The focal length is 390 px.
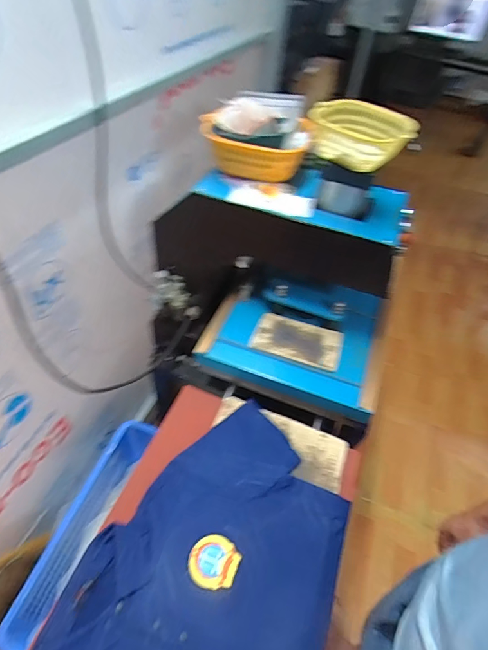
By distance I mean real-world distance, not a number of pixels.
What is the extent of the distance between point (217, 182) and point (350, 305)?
41.5 cm

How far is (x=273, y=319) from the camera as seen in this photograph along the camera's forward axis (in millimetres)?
946

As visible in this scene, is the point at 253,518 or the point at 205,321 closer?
the point at 253,518

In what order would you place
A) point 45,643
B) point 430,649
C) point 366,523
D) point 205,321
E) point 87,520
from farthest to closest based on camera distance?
point 366,523 → point 87,520 → point 205,321 → point 45,643 → point 430,649

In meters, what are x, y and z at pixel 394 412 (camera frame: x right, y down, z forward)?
(0.650, 0.380, 1.675)

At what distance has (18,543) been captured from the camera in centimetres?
106.5

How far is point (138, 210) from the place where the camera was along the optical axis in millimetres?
1043

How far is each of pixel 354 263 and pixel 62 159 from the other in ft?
1.952

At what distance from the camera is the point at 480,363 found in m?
1.981

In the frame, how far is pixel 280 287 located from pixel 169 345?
38.3 centimetres

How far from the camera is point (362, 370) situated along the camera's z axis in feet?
2.792

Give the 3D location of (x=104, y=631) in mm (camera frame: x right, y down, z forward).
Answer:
(-204, 449, 568)

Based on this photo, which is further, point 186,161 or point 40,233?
point 186,161

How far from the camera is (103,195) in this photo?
903mm

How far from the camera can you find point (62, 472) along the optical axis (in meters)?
1.179

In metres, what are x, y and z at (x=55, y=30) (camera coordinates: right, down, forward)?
(-0.295, -0.462, 0.607)

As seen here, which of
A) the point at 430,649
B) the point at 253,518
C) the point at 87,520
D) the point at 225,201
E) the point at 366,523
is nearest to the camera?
the point at 430,649

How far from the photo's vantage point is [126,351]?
108.7cm

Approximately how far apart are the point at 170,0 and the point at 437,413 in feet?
5.815

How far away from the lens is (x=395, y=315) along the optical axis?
80.04 inches

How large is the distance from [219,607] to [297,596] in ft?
0.405

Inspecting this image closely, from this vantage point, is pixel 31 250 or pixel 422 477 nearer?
pixel 31 250

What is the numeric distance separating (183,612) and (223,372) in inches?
17.91
